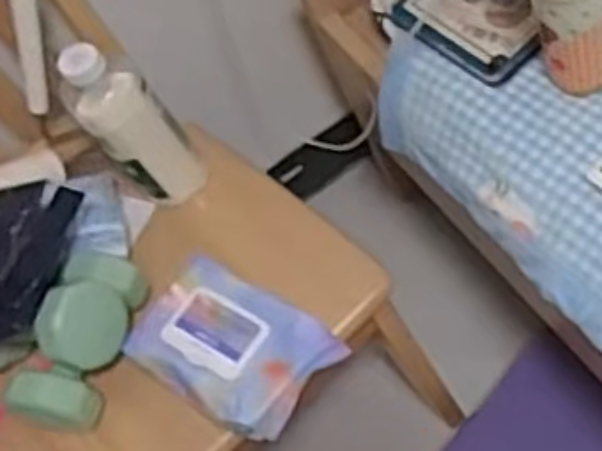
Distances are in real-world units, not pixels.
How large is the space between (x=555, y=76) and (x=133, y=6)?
50.4 cm

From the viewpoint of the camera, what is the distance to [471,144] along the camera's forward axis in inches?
41.67

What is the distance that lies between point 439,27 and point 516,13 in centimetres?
8.5

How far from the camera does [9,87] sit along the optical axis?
1.19 metres

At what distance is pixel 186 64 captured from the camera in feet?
4.45

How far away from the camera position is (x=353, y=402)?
1.41m

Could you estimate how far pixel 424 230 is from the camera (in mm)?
1533

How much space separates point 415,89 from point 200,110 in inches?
14.94

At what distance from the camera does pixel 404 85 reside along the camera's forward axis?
1.12 metres

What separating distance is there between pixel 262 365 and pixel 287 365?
0.02 m

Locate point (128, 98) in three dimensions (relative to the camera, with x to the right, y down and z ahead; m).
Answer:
(-0.163, -0.127, 1.092)

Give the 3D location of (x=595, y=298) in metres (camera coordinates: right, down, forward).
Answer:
(0.274, 0.069, 0.946)

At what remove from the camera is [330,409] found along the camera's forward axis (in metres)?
1.42

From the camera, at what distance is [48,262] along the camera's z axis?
1.05 meters

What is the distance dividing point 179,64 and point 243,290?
0.43 meters

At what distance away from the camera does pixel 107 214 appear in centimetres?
113.1

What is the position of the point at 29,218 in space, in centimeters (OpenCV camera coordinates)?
(-24.2, -0.8, 105.1)
